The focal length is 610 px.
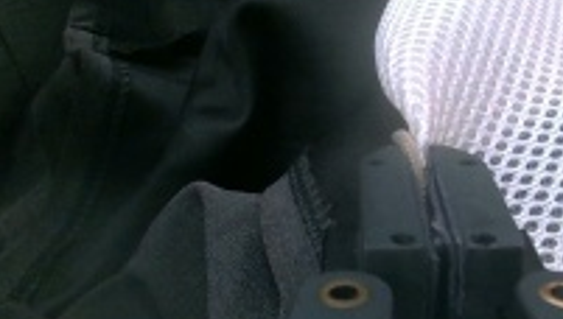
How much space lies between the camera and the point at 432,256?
0.079 metres

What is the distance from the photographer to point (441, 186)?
0.301ft

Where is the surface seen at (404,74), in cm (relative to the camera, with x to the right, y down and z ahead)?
(3.1, -2.1, 14.7)

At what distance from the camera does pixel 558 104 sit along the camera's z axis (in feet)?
0.523

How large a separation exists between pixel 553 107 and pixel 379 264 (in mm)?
106

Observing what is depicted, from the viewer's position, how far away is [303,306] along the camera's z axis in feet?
0.224

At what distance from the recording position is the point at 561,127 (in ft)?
0.507

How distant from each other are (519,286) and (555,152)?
0.298ft

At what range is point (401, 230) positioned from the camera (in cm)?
8.1

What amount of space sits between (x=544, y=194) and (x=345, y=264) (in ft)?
0.238

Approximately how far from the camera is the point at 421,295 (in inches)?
3.07

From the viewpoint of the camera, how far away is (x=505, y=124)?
0.505 ft

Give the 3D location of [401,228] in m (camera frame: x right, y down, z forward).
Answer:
(0.016, 0.009, 0.081)

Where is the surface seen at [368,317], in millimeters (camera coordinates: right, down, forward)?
(10, 17, 66)

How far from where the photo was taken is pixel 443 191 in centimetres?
9.0
